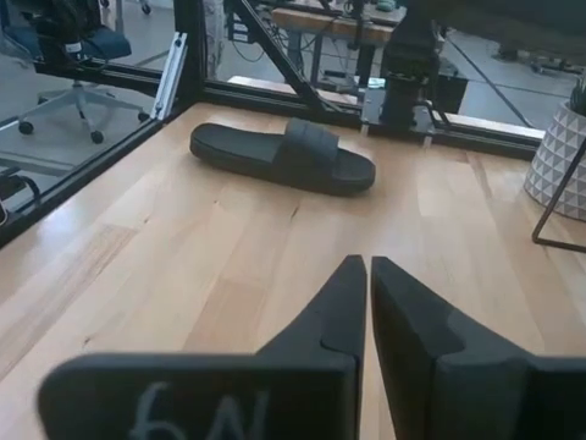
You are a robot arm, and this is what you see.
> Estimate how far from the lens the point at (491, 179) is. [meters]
0.567 meters
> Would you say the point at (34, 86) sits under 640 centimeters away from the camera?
yes
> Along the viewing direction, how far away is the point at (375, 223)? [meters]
0.440 meters
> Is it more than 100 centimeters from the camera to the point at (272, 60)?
no
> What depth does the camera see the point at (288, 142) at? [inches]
18.4 inches
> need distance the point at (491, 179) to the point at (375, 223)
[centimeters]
24.7 centimeters
